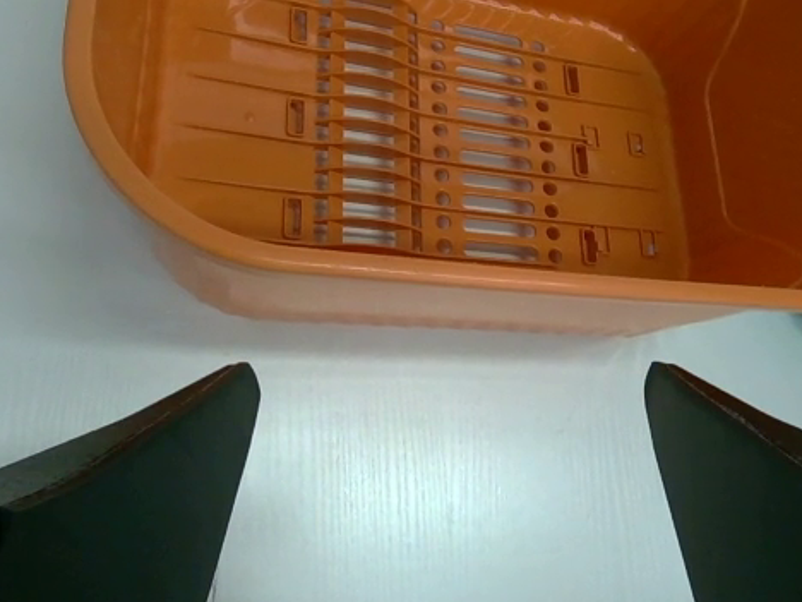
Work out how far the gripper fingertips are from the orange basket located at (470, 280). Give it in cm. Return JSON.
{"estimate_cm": 10.4}
